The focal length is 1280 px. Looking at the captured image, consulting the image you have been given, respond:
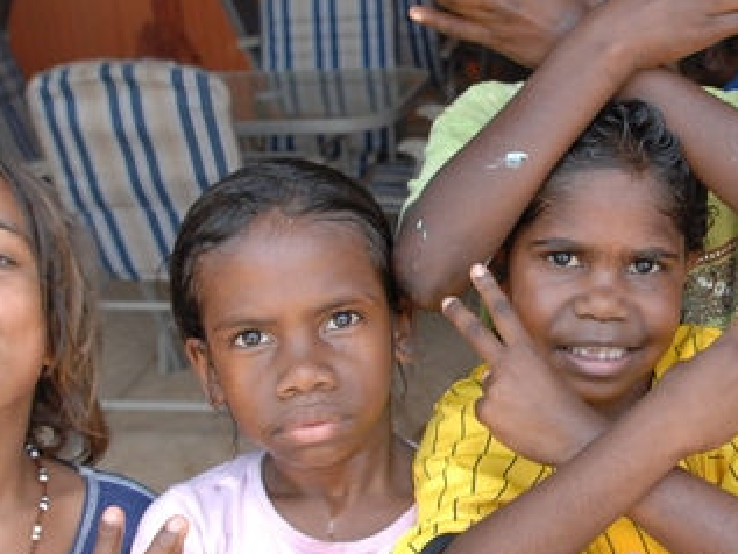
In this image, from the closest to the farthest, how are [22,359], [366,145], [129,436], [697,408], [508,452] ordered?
1. [697,408]
2. [508,452]
3. [22,359]
4. [129,436]
5. [366,145]

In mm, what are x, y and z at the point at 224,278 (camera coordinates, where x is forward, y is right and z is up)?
(1384, -146, 0)

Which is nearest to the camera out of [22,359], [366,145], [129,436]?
[22,359]

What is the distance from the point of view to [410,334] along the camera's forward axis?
149 cm

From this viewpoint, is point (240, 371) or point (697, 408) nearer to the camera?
point (697, 408)

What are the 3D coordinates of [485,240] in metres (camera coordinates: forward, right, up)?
(1.25, 0.11, 0.04)

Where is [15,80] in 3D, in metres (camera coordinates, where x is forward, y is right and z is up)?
(5.07, -1.30, 0.74)

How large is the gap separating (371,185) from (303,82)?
76 centimetres

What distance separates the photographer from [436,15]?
140 centimetres

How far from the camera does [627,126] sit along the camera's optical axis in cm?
127

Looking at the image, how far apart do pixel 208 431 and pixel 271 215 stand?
2.83 metres

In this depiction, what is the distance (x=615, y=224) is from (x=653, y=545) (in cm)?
31

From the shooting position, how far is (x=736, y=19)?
1.26 m

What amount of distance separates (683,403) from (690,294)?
460 millimetres

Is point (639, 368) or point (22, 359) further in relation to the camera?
point (22, 359)

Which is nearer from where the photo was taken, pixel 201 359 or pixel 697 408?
pixel 697 408

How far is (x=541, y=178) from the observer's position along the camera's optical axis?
48.5 inches

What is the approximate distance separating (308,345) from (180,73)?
266 cm

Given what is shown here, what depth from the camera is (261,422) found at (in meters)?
1.37

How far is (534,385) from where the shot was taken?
1.11m

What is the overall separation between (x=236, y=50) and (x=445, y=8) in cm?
744

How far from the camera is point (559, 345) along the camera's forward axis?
4.05ft

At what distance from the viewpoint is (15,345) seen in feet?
4.93
